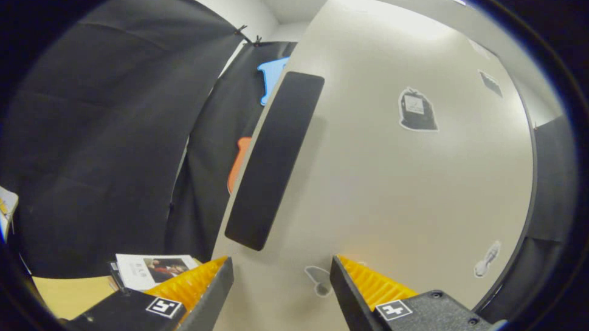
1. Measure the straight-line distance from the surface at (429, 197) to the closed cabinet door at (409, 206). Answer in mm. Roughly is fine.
23mm
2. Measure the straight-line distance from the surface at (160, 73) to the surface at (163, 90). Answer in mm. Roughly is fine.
112mm
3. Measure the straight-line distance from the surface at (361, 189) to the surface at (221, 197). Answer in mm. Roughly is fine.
672mm
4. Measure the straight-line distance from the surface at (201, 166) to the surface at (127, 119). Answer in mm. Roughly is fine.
399mm
